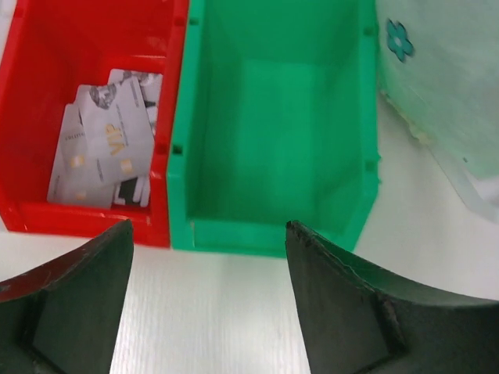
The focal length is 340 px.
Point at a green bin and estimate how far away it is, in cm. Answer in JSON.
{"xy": [274, 156], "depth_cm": 27.2}
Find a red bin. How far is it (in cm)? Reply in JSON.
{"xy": [76, 38], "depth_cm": 27.7}
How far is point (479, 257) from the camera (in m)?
0.25
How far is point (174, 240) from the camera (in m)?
0.23
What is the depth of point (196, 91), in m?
0.22
